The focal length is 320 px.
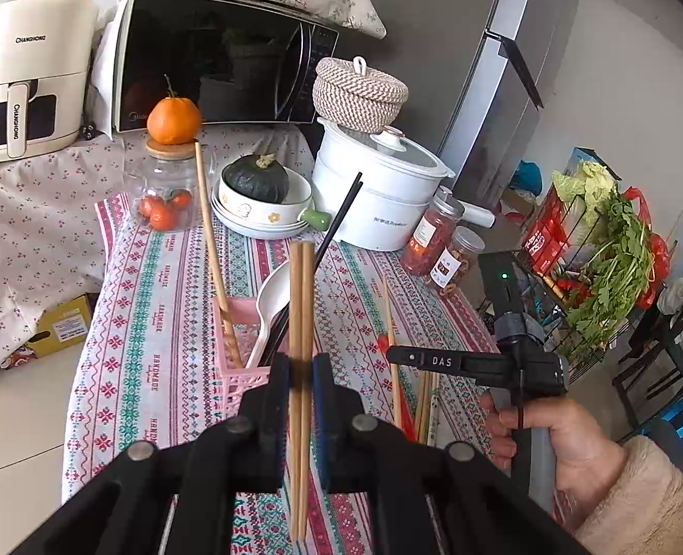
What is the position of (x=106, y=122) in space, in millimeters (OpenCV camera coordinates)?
(-387, -271, 377)

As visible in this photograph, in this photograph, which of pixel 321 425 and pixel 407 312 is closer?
pixel 321 425

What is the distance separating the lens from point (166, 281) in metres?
0.351

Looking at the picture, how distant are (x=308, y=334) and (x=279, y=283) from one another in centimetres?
13.2

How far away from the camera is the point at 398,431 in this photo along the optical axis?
0.075 m

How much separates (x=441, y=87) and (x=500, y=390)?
0.680 meters

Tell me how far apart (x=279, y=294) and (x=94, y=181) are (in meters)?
0.459

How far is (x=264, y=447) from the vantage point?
6.9 cm

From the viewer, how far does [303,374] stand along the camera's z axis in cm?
12.0

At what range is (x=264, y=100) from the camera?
558 mm

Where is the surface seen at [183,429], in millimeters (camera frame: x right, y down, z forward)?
(-139, 138, 236)

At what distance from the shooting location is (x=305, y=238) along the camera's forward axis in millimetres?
524

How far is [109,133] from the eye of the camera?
0.376 metres

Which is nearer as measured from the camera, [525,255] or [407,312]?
[407,312]

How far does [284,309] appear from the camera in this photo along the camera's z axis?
0.871 feet

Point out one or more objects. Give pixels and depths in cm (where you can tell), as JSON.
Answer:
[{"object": "long wooden stick", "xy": [211, 237]}, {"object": "green squash", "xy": [257, 181], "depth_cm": 42.9}, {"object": "microwave", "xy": [221, 57], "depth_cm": 42.5}, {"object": "white spoon", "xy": [275, 289], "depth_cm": 25.1}, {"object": "pink basket", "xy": [239, 330], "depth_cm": 27.4}, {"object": "white cooker", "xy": [381, 191], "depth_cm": 46.8}]

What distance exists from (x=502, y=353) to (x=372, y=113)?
420 mm
